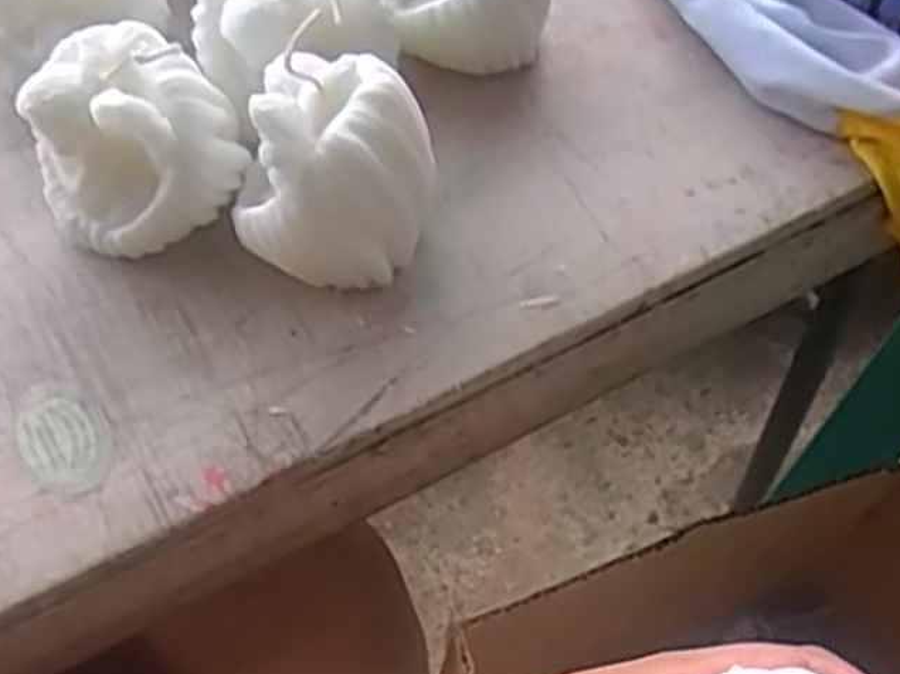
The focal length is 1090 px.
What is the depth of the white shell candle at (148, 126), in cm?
34.8
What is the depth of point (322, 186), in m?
0.32
